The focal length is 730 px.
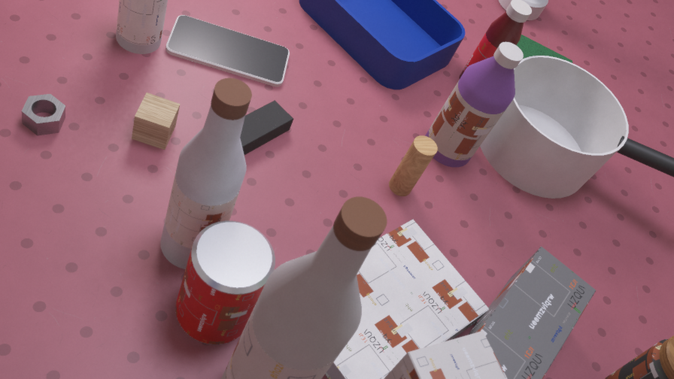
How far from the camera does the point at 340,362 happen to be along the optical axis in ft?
2.28

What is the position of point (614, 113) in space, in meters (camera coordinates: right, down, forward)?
(0.369, -0.102, 0.974)

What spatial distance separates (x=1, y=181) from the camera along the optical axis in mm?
731

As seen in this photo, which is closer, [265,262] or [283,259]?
[265,262]

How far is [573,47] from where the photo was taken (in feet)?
3.90

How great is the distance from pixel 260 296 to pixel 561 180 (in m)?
0.52

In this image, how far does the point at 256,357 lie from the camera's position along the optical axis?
56.1cm

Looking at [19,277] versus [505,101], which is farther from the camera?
[505,101]

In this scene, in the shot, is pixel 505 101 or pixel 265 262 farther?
pixel 505 101

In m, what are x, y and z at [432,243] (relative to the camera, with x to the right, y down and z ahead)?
(0.106, 0.060, 0.816)

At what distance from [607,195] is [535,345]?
35.8 centimetres

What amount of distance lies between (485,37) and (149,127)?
1.537 ft

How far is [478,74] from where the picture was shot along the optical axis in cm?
84.6

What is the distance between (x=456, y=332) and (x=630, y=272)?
0.30 meters

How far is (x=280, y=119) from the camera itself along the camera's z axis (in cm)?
86.6

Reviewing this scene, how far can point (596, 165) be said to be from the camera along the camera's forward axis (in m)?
0.91

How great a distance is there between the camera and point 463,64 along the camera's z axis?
1073 mm
